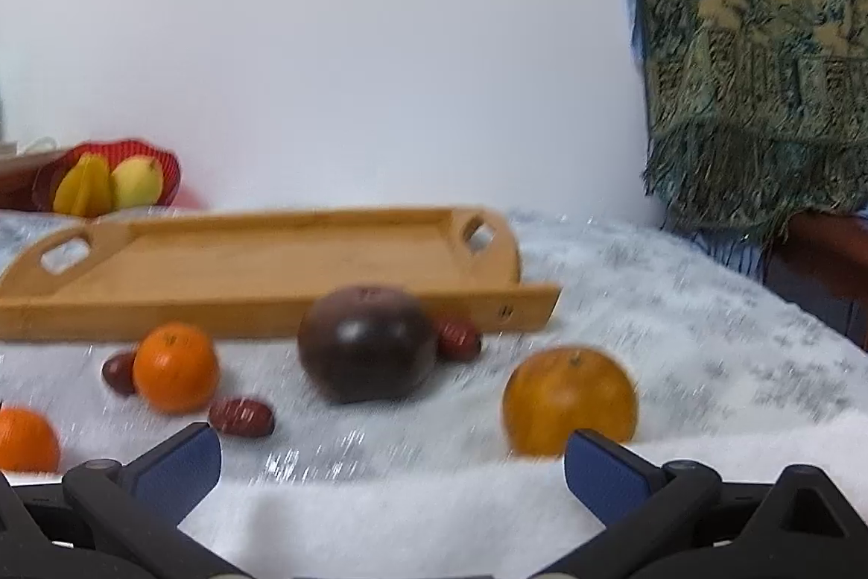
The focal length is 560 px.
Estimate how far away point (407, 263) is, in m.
0.412
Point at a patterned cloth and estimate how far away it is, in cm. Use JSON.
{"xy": [783, 40], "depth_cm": 61.8}
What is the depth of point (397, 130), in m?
0.805
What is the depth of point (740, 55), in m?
0.608
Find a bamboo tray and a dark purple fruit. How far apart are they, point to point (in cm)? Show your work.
Bamboo tray: pixel (241, 276), depth ≈ 39.2 cm
Dark purple fruit: pixel (365, 343), depth ≈ 23.5 cm
Offset in the image plane ≈ 10.5 cm
Depth offset = 39.2 - 23.5 = 15.7 cm
Distance = √(offset in the image plane² + depth offset²) = √(10.5² + 15.7²) = 18.9 cm
